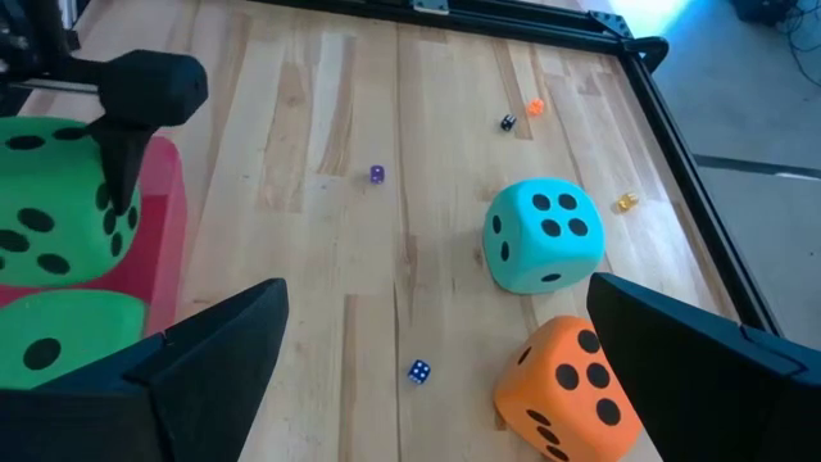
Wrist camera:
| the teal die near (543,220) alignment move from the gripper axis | Right by 3.9 inches / down by 2.3 inches |
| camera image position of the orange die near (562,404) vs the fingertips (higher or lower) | Lower |
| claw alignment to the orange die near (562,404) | Right by 3.5 inches / down by 5.7 inches |
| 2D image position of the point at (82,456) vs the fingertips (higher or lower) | Lower |
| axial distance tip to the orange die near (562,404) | 4.5 inches |
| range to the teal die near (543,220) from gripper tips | 10.1 inches |
